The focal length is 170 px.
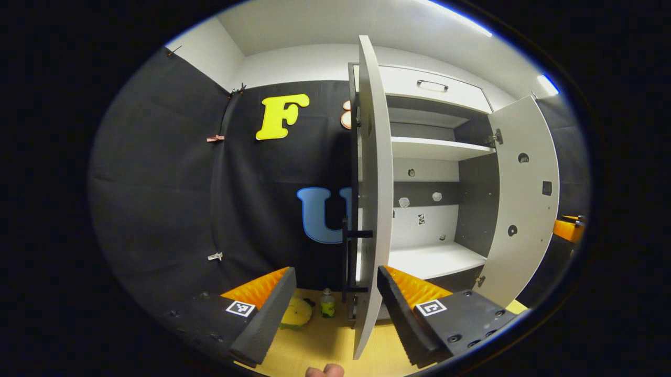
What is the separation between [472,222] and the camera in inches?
20.71

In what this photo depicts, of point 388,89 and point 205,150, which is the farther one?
point 205,150

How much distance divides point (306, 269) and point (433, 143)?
0.87 m

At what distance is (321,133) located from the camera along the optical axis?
2.590 feet

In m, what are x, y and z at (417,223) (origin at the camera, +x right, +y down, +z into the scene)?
(0.378, 0.167, 0.680)

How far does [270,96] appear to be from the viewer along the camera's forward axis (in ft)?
2.59

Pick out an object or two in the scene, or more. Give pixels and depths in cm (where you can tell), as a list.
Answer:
- wooden floor [324,340]
- small green bottle [327,303]: 53.1 cm

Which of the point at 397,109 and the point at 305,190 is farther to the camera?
the point at 305,190

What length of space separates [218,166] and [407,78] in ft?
3.16

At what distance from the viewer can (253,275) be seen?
0.80 meters

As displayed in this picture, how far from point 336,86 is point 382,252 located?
3.245 ft

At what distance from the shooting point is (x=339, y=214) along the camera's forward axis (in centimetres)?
79.8

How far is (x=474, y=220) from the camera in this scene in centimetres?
51.7

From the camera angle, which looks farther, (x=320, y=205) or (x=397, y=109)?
(x=320, y=205)

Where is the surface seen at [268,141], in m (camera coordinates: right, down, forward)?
(-0.342, -0.293, 0.789)

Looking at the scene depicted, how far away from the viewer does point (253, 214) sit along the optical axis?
79.7cm

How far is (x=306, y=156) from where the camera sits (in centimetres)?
79.1

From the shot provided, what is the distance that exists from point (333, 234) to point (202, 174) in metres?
0.75
